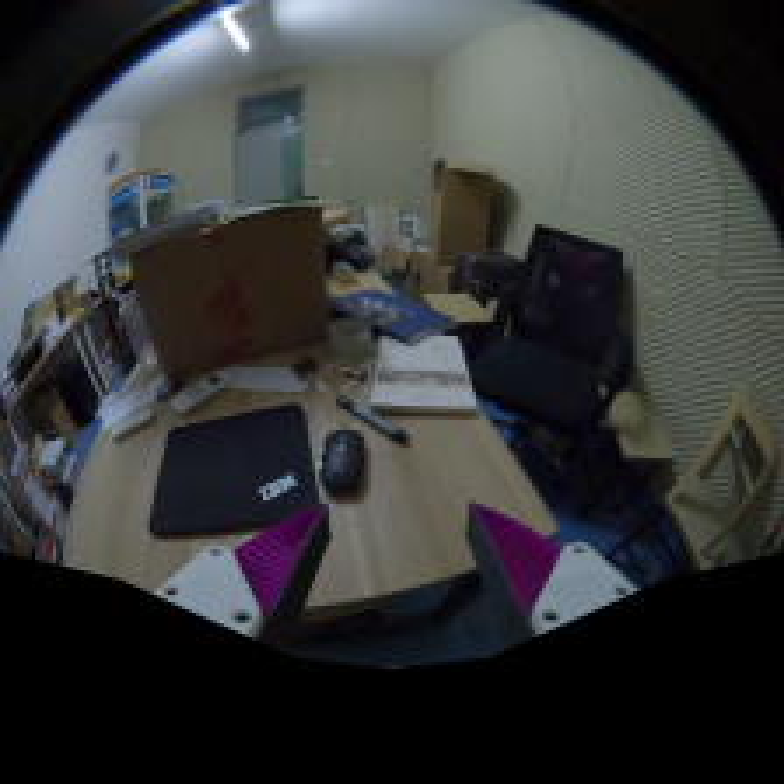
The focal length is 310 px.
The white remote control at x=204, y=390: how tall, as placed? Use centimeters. 1.9
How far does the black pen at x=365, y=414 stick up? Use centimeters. 1.5
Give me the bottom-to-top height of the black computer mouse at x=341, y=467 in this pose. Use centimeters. 3.5
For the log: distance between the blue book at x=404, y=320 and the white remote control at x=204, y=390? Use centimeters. 46.4
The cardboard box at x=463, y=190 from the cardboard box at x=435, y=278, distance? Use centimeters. 72.8
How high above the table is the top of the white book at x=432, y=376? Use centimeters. 1.8
